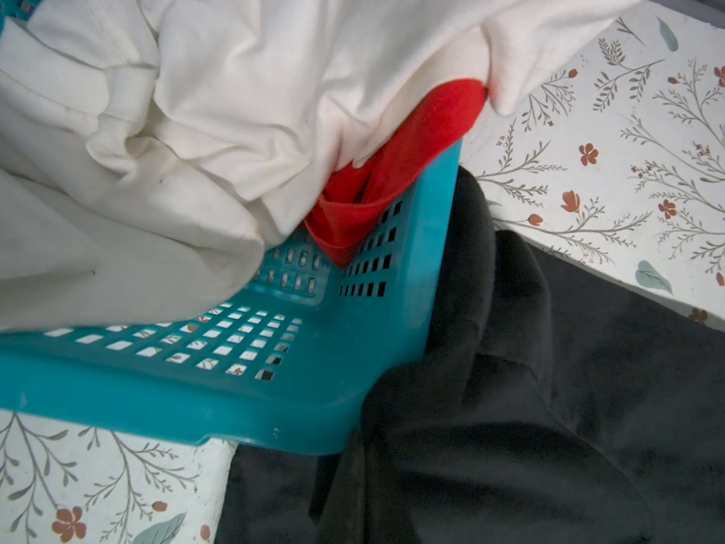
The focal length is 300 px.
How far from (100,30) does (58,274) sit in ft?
0.41

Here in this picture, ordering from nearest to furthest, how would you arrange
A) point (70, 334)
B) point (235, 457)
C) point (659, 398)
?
point (70, 334)
point (235, 457)
point (659, 398)

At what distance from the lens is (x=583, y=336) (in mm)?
219

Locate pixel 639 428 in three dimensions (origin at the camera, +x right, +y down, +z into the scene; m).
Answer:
(0.193, 0.102, 0.211)

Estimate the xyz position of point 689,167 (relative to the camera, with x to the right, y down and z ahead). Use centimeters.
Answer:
(26.1, -7.8, 24.2)

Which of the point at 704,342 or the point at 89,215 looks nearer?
the point at 89,215

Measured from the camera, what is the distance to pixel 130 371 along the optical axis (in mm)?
95

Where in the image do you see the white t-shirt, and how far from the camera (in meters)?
(210,118), 0.166 meters

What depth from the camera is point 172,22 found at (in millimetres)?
150

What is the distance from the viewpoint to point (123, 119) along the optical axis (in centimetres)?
15.1

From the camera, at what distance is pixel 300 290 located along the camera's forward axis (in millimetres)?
201

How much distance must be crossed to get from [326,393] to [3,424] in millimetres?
219

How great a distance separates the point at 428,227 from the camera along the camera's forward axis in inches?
4.22

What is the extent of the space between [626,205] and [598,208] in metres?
0.02

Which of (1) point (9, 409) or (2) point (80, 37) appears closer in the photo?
(1) point (9, 409)

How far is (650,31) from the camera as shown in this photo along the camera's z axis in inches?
9.92

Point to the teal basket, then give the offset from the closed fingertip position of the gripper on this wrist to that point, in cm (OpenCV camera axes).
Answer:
(164, 391), offset (-6.0, -1.7, -0.1)

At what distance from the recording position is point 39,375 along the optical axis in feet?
0.29

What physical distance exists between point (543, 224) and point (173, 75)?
0.25 metres
